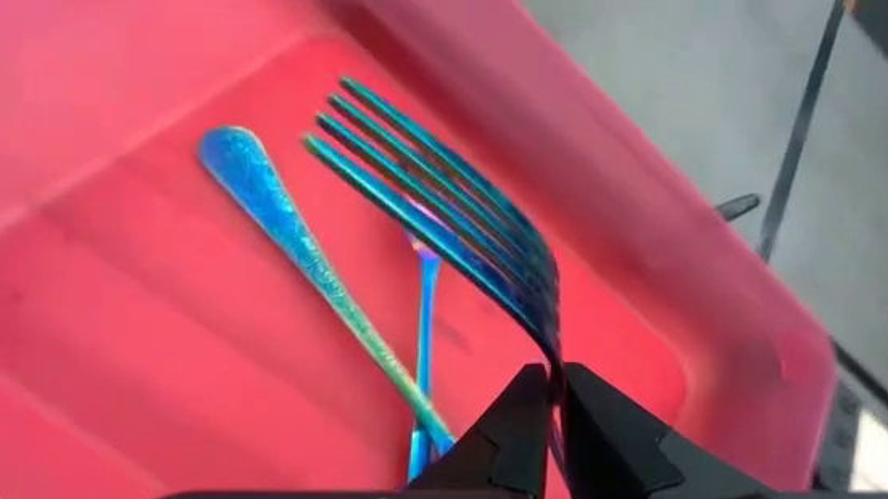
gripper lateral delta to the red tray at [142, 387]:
Left by 11.9 centimeters
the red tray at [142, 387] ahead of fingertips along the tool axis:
3.8 centimeters
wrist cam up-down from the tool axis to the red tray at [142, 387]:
Down by 2.5 centimeters
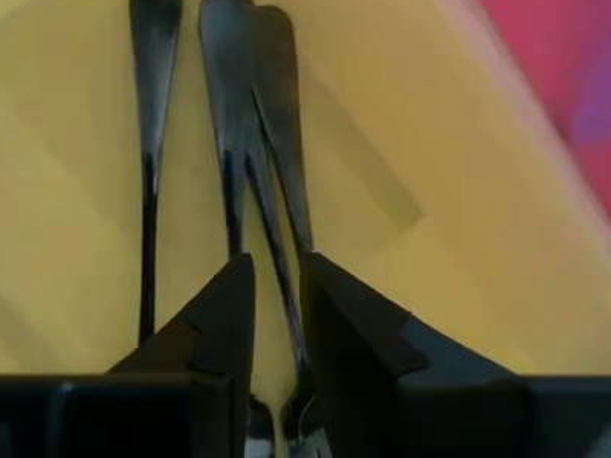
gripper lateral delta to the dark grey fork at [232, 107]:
Left by 1.1 centimeters
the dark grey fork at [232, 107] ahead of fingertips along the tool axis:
7.7 centimeters
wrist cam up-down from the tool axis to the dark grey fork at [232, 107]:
Up by 2.0 centimeters
